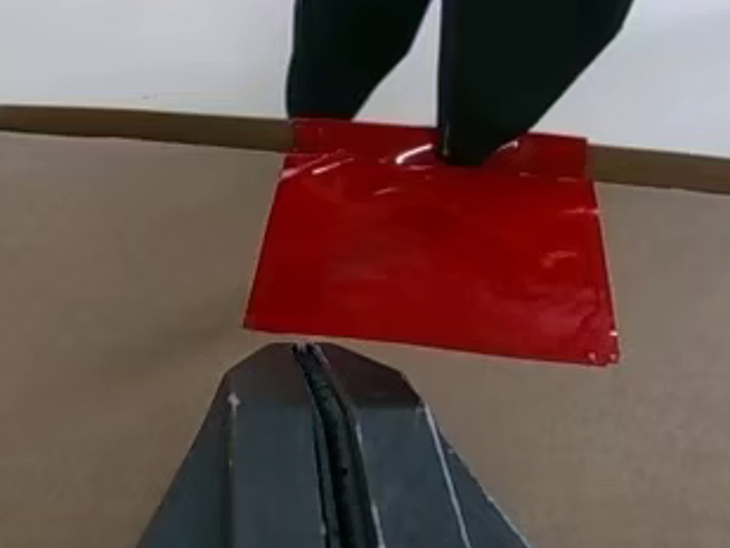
The photo places the tape at 438,251 at a depth of 130 mm.
The scene depth at pixel 459,509 is 69 mm.
Along the camera's viewing axis, pixel 582,341 is 119 mm out.
The straight-line distance between pixel 509,22 and the tape at 438,251 is 32 mm.
Pixel 452,50 appears at a camera distance of 135 mm.
Of pixel 199,173 and pixel 157,317, the one with the larger depth is pixel 199,173.
The scene depth at pixel 360,298 is 122 mm.
From the lens, pixel 509,22 is about 131 mm away.
